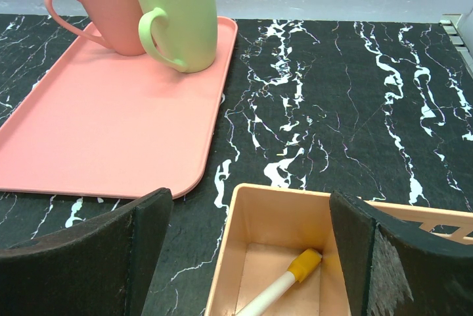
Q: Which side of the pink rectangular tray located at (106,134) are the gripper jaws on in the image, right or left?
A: right
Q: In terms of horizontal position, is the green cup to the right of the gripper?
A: no
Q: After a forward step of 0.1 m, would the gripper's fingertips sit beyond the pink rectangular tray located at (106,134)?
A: no
